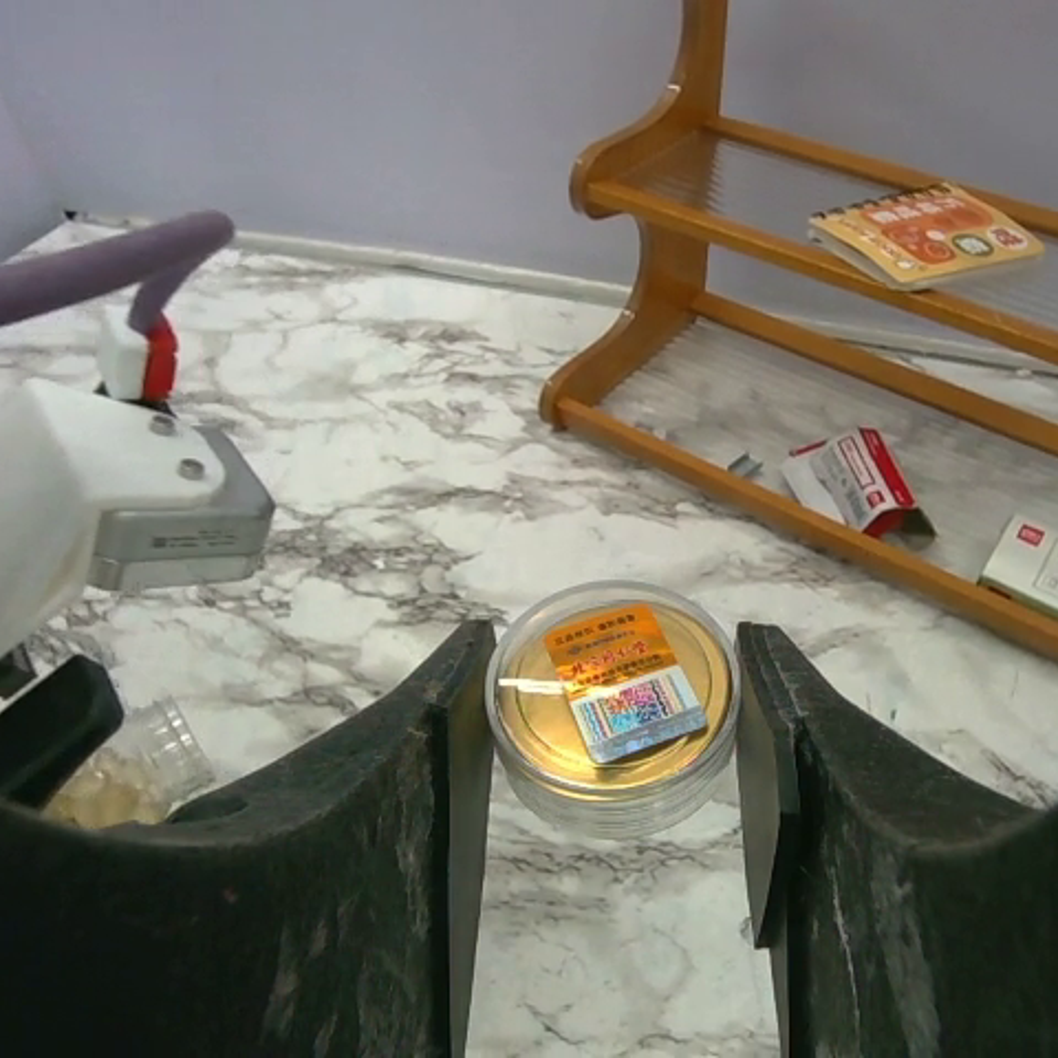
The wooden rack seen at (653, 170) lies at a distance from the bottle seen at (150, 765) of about 423 mm.
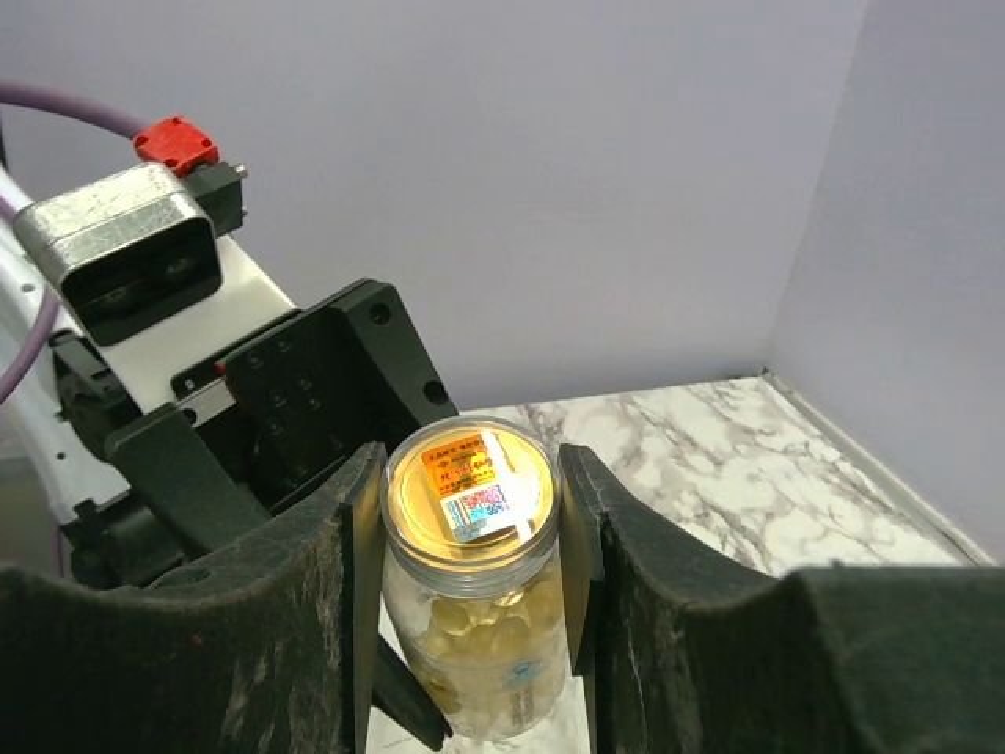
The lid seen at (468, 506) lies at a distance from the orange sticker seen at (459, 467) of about 10 mm.
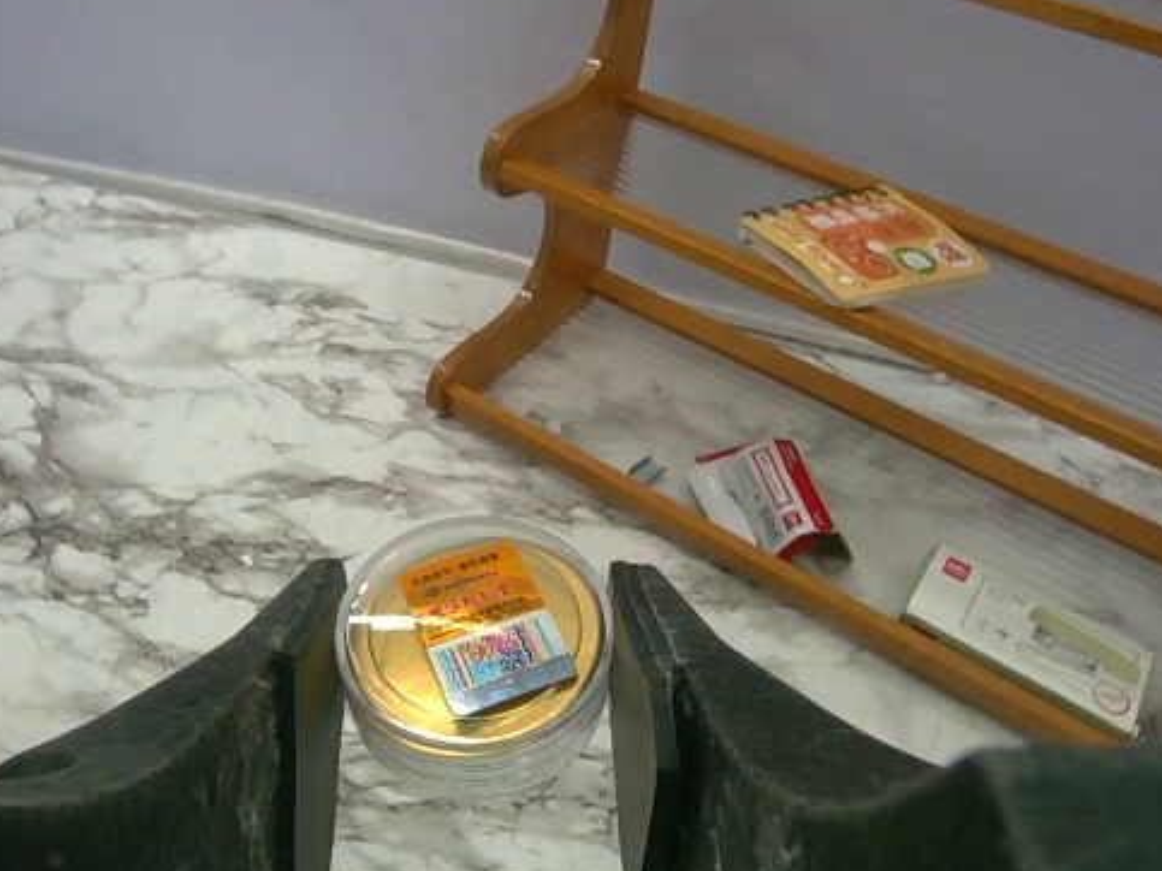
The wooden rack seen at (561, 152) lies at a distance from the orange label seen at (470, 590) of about 439 mm.
